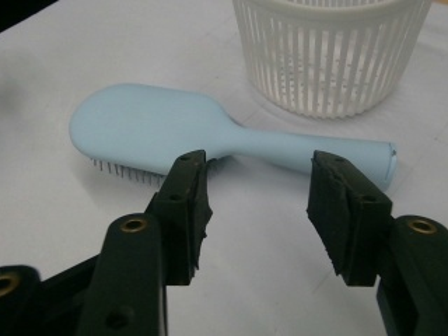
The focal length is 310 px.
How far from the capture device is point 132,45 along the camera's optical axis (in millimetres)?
341

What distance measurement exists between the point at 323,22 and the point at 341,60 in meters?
0.028

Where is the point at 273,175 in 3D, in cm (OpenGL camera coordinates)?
(3.5, -0.5, -21.1)

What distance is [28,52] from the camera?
0.378 m

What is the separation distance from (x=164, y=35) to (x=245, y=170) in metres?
0.208

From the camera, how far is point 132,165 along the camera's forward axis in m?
0.206

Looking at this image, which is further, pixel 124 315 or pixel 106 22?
pixel 106 22

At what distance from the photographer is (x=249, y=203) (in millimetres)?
204

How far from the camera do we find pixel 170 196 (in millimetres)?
80

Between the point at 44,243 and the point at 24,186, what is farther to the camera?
the point at 24,186

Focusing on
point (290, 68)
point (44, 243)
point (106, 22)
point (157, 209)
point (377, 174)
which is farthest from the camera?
point (106, 22)

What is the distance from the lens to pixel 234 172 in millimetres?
220

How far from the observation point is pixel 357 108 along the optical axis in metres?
0.216

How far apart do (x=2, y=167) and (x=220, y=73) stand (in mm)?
212

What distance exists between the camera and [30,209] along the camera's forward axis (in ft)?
0.790

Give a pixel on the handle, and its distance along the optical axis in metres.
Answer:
[303,149], 0.184 metres

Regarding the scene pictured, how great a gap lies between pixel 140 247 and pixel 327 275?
13.5cm

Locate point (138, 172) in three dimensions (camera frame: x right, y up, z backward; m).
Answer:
(-0.066, -0.004, -0.238)
